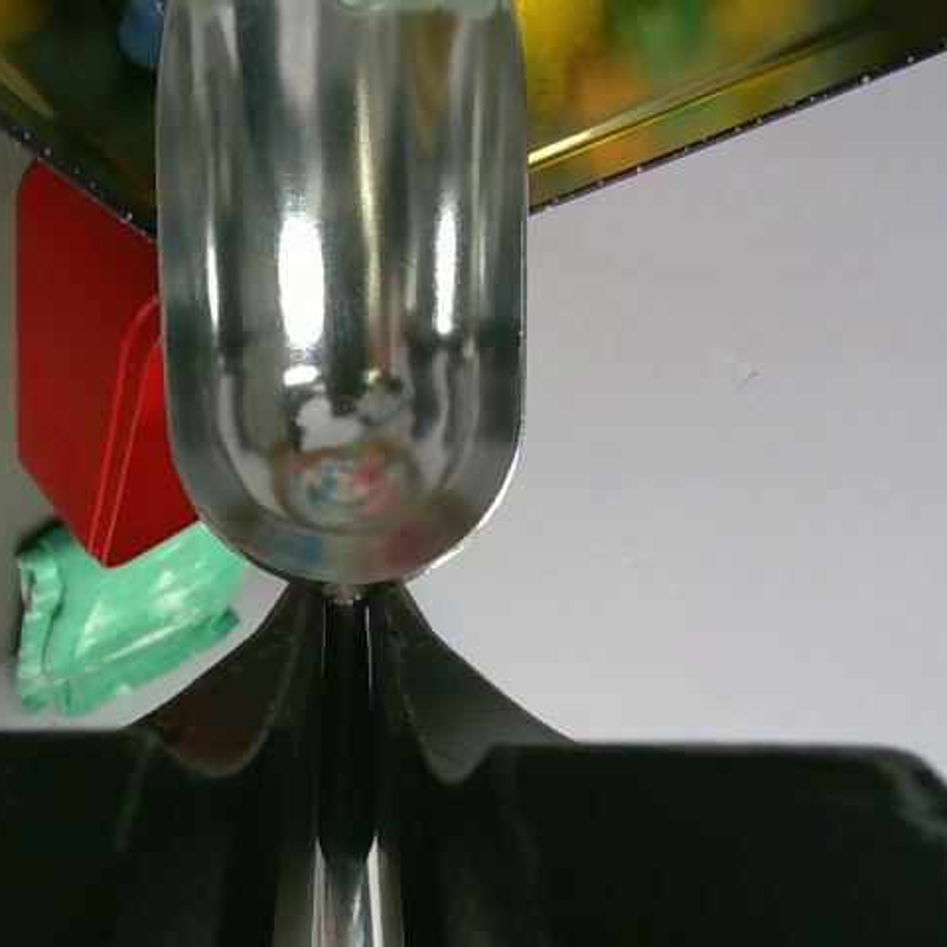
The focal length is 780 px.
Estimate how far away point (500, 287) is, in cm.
12.1
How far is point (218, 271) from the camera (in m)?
0.12
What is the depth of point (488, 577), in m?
0.61
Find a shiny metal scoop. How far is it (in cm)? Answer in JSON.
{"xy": [340, 146], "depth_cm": 11.3}
